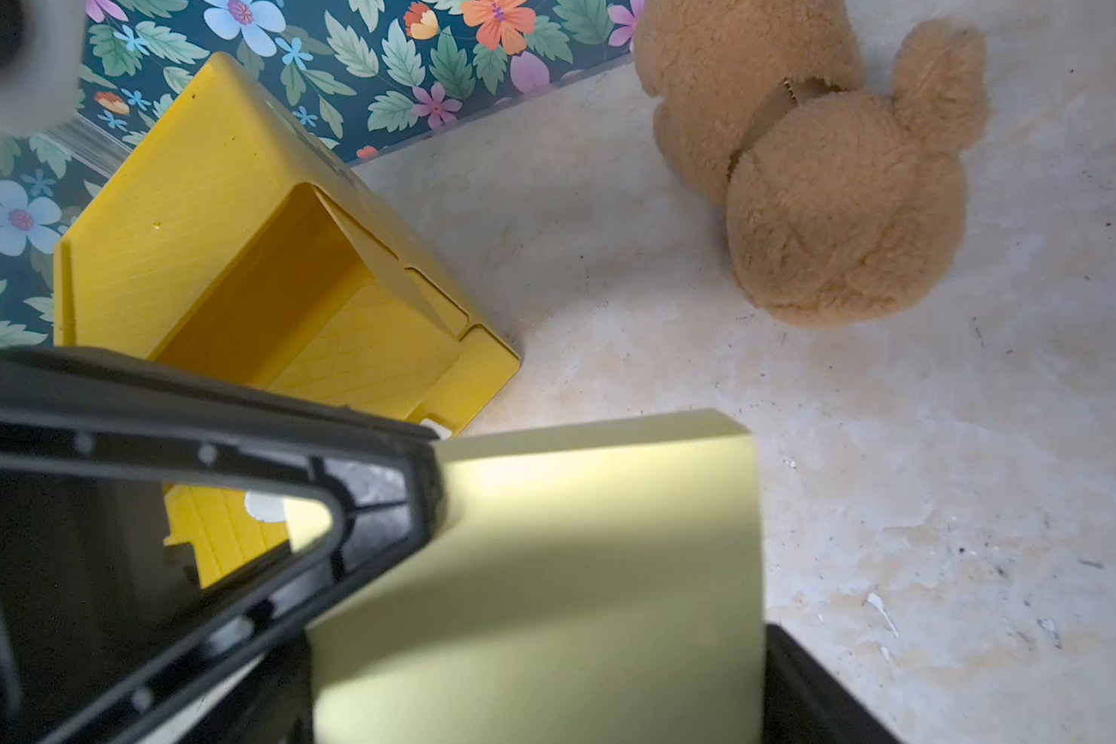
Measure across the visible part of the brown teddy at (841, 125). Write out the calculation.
Actual size ≈ 18.1 cm
Endpoints: (654, 125), (984, 125)
Size in the image = 984 - 654 = 330 px
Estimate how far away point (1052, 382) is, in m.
0.259
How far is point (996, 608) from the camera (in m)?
0.241
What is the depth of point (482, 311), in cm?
45.7
